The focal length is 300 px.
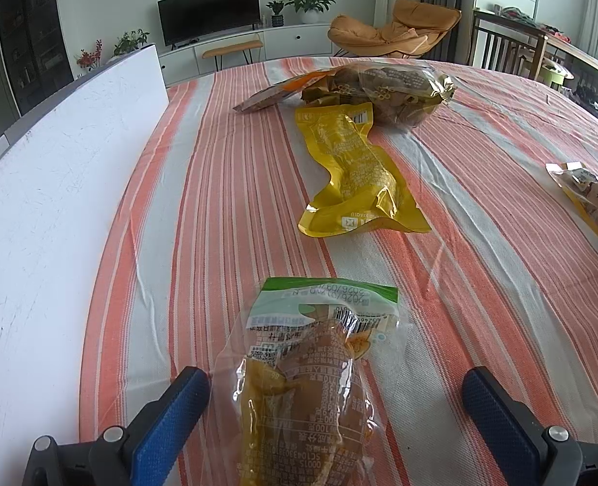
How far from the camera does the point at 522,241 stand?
0.143 metres

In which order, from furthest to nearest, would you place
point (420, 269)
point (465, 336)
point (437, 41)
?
1. point (437, 41)
2. point (420, 269)
3. point (465, 336)

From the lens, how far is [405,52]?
138.0cm

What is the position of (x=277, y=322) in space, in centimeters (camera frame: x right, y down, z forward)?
(-0.8, 2.9, 10.8)

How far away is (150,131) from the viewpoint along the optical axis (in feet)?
0.959

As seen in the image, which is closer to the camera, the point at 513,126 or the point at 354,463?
the point at 354,463

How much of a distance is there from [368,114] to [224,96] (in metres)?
0.213

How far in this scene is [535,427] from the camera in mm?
51

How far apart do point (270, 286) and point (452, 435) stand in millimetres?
98

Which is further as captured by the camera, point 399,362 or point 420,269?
point 420,269

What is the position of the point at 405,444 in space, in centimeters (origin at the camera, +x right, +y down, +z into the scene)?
(3.7, 7.1, 8.3)

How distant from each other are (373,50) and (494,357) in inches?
70.32

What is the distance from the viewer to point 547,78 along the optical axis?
115.2 cm

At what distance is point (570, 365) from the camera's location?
87 mm

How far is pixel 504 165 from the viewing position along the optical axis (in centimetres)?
19.9

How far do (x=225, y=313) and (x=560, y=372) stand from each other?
0.160 metres

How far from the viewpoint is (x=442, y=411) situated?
3.50 inches
